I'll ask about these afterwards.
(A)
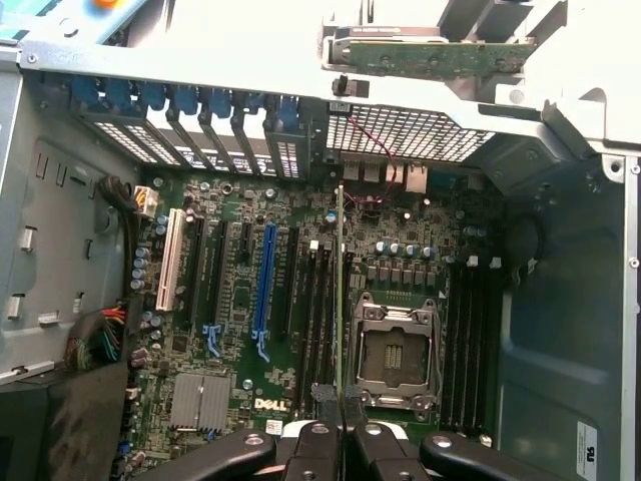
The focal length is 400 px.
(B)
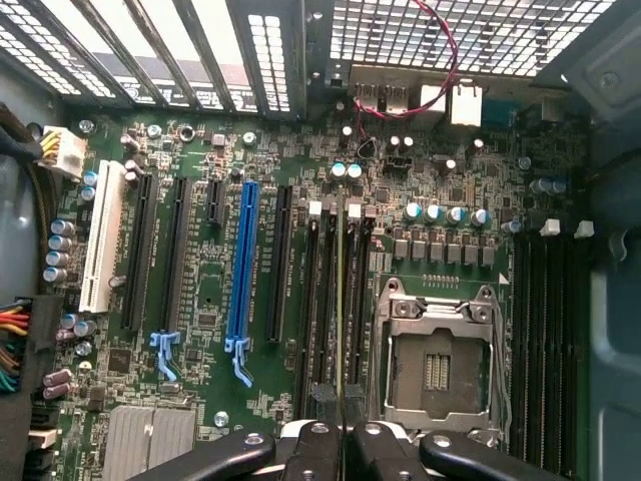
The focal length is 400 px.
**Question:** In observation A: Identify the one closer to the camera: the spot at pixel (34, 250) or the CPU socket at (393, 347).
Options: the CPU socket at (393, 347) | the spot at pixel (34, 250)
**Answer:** the spot at pixel (34, 250)

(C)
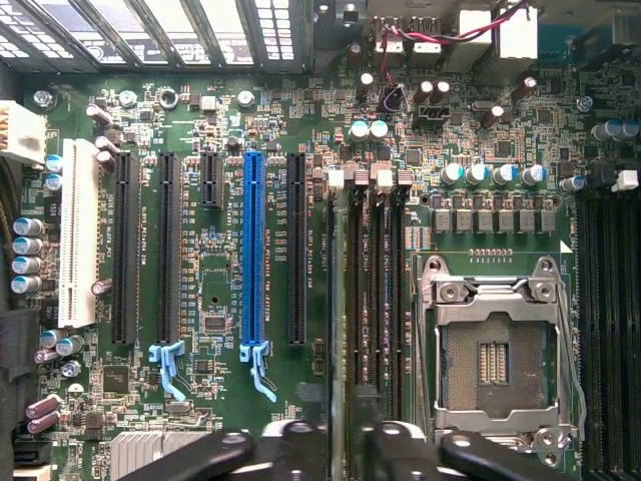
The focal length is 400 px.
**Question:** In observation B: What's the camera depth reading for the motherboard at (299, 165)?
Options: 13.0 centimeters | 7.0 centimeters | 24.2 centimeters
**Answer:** 24.2 centimeters

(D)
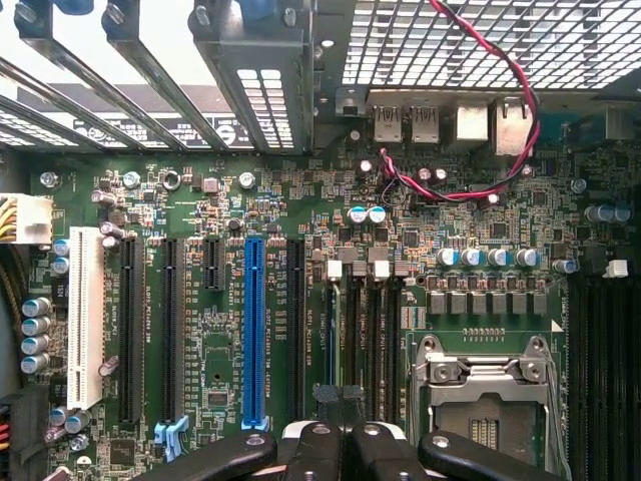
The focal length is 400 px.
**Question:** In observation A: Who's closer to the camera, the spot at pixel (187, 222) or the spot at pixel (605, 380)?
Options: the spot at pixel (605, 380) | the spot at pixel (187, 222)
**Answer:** the spot at pixel (605, 380)

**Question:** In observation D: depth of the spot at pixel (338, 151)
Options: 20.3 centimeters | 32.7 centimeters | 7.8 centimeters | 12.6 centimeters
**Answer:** 20.3 centimeters

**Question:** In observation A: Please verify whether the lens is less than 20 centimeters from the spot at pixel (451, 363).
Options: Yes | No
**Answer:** No

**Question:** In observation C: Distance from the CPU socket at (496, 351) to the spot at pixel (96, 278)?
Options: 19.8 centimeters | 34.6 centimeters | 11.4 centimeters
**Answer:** 19.8 centimeters

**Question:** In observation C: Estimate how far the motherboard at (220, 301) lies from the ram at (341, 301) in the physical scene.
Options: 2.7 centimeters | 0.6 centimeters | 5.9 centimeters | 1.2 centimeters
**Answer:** 5.9 centimeters

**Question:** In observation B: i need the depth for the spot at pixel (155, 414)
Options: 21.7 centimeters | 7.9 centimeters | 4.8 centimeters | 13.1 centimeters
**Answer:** 21.7 centimeters

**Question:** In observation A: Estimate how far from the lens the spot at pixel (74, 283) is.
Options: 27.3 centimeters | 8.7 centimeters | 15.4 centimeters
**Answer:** 27.3 centimeters

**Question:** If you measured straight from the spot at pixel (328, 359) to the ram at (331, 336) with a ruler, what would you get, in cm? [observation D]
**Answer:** 1.2 centimeters

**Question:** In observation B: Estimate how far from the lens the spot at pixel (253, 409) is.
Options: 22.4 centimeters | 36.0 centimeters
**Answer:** 22.4 centimeters

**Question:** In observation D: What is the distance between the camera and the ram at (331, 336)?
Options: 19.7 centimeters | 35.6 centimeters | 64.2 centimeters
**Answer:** 19.7 centimeters

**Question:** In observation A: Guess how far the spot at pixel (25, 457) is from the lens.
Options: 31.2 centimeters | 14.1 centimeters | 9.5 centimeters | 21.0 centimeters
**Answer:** 21.0 centimeters

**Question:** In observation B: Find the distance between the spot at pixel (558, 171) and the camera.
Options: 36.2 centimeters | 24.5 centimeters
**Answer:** 24.5 centimeters

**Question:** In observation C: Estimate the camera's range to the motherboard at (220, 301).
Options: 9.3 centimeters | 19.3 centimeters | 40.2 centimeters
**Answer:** 19.3 centimeters

